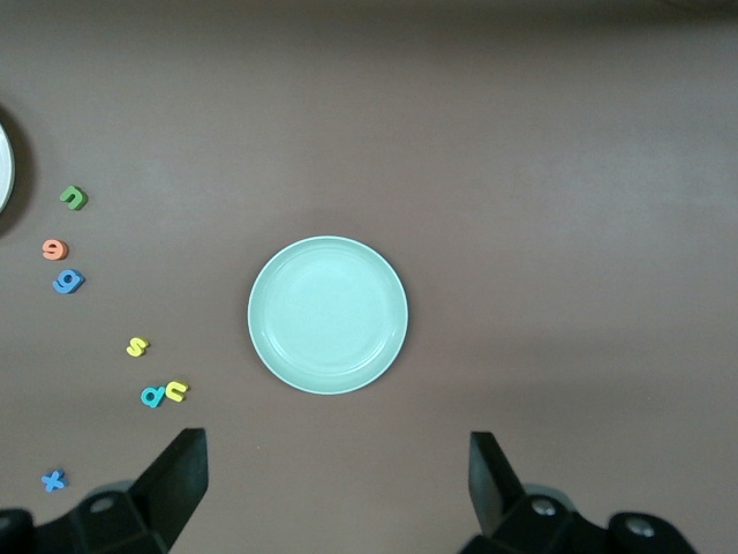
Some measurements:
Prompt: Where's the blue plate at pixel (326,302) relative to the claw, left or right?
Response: left

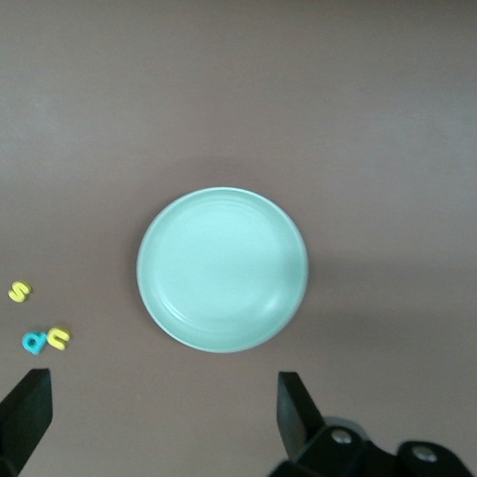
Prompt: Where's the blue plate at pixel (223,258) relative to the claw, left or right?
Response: right

